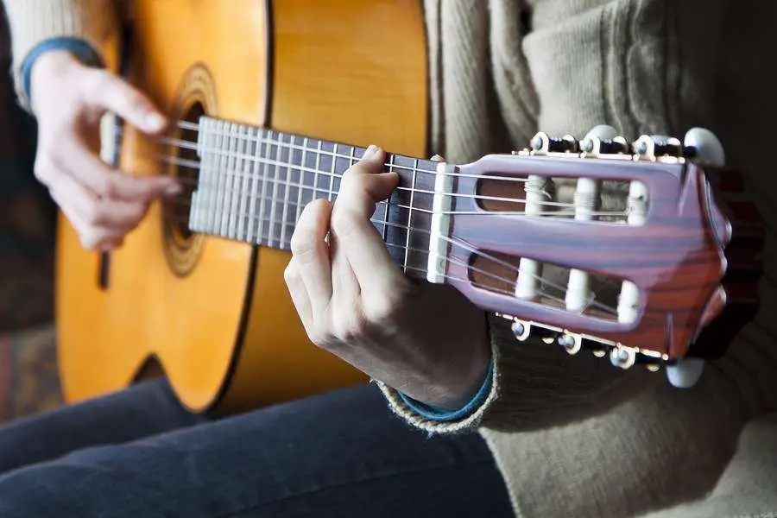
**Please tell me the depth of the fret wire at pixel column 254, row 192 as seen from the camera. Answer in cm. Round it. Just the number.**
73

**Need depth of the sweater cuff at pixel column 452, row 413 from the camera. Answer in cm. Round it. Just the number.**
64

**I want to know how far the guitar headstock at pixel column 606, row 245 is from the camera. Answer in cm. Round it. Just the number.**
53

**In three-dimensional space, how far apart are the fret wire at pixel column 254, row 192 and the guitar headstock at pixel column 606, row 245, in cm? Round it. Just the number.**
27

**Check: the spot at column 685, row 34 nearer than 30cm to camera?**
no

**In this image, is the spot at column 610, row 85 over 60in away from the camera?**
no

